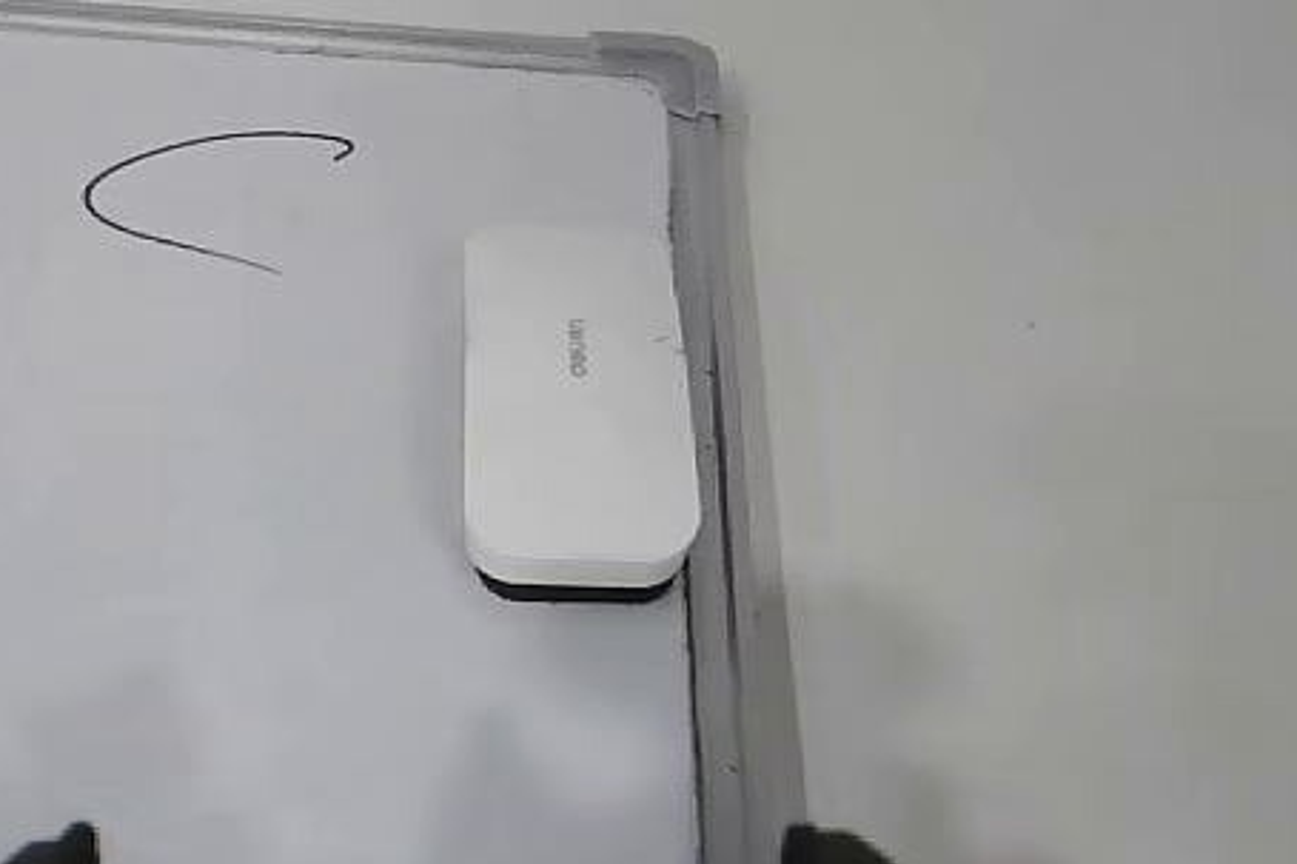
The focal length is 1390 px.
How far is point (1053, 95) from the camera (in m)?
0.524
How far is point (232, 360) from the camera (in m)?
0.425
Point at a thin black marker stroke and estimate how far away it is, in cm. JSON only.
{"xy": [280, 135], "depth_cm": 48.9}
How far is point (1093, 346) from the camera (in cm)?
44.8
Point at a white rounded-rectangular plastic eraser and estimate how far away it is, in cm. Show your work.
Location: (585, 497)
Edges: (466, 407), (688, 407)
Size in the image = 688 - 466 = 222 px
True size ~ 6.0 cm
Distance = focal length * true size / size in the image = 1390 * 6.0 / 222 = 37.6 cm
